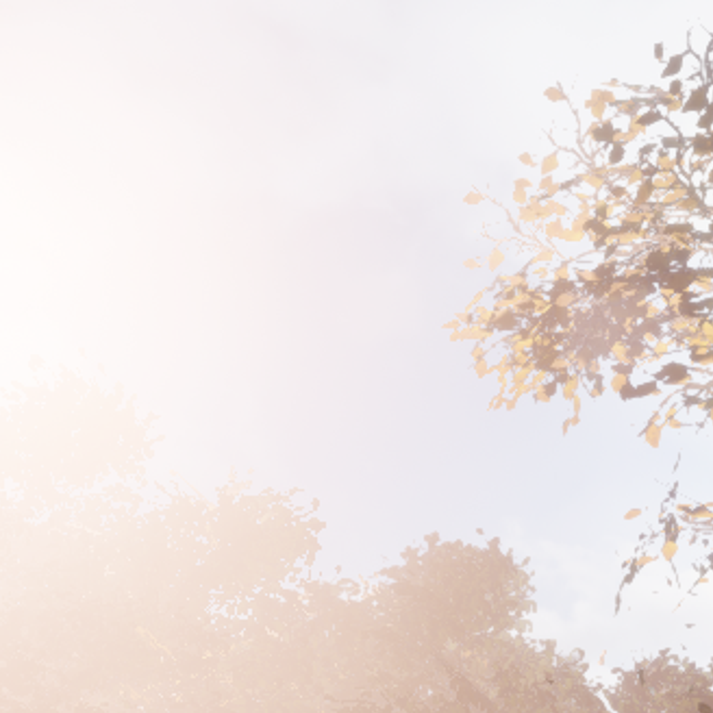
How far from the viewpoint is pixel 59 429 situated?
69.5m

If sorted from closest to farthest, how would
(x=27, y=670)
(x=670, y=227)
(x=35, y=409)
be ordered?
1. (x=670, y=227)
2. (x=27, y=670)
3. (x=35, y=409)

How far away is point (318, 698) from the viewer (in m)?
72.0

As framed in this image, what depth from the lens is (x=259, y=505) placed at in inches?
2932

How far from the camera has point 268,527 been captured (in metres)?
71.9

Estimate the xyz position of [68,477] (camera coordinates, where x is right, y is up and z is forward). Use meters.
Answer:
(-24.06, -10.19, 67.12)

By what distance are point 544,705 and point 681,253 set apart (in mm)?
41150

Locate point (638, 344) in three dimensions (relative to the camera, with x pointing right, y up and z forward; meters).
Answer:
(9.33, 0.41, 21.57)

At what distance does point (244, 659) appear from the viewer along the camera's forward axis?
2537 inches

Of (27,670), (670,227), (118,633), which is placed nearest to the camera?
(670,227)

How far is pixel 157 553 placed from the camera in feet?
209

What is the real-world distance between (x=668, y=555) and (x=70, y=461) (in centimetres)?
5878

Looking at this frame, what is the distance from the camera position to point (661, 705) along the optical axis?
51.6m

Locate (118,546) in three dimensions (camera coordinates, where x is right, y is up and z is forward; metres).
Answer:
(-19.48, -16.07, 65.80)

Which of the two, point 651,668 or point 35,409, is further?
point 35,409

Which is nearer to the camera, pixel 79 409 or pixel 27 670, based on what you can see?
pixel 27 670

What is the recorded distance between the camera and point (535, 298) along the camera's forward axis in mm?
24916

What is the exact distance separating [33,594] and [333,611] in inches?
1209

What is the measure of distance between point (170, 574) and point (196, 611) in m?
4.57

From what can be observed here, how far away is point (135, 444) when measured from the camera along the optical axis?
236 ft

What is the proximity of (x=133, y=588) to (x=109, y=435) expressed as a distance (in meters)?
13.8

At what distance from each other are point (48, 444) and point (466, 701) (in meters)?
42.9
